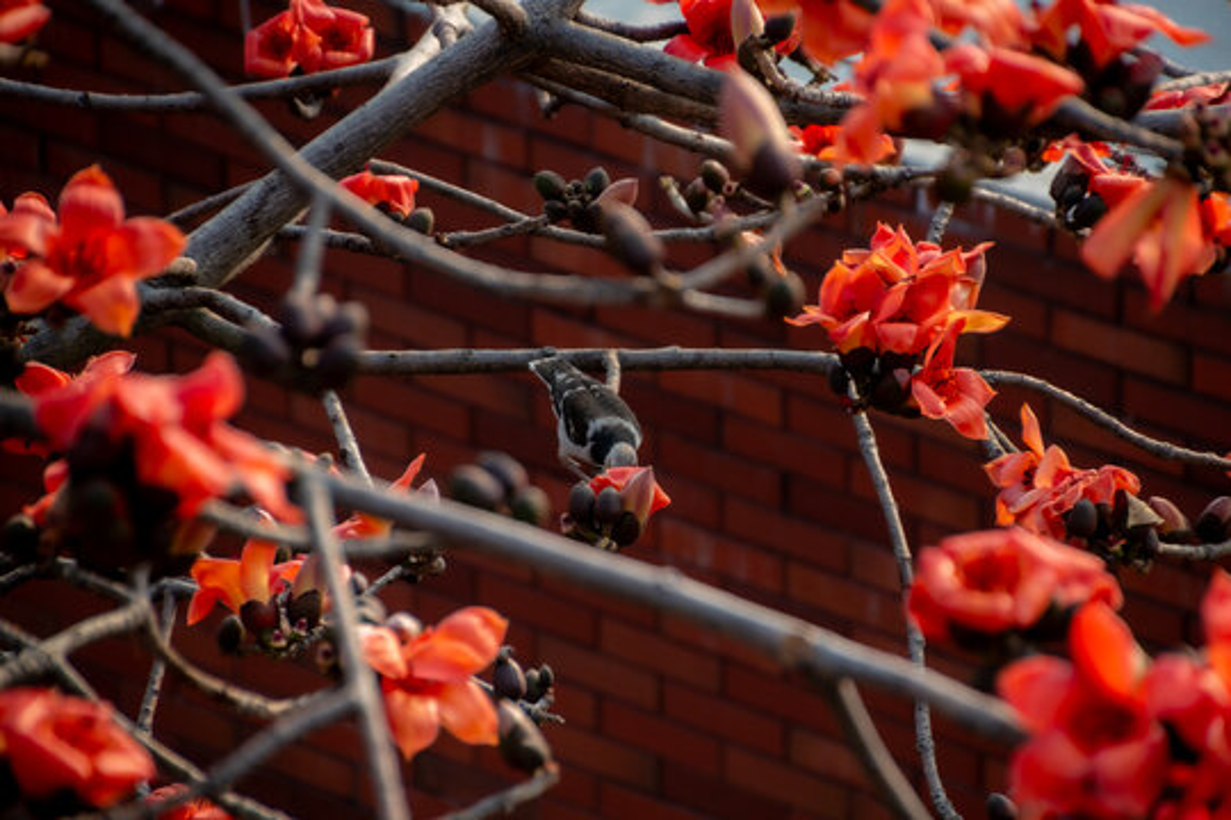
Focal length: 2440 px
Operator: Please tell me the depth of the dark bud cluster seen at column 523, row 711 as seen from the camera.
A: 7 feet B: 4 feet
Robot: A
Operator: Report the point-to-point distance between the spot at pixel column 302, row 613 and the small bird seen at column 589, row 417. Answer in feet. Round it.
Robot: 1 foot.
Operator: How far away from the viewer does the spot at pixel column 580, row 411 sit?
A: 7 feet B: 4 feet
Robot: A
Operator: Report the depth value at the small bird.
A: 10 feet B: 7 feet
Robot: B
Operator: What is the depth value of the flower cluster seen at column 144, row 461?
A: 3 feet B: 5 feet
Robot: B
